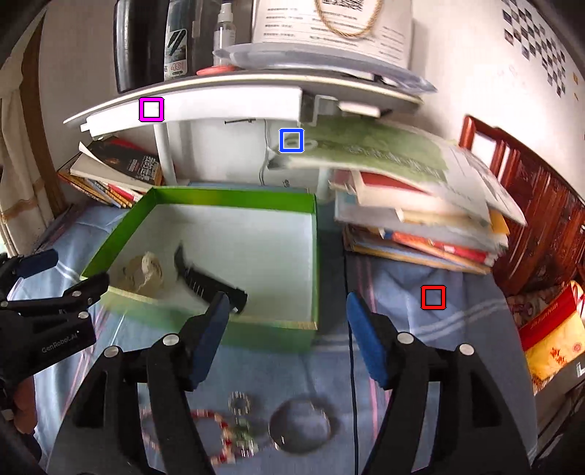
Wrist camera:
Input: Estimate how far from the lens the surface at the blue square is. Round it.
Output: 25cm
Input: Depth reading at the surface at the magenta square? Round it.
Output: 15cm
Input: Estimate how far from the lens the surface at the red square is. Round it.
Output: 26cm
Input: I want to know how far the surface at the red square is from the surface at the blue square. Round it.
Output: 28cm
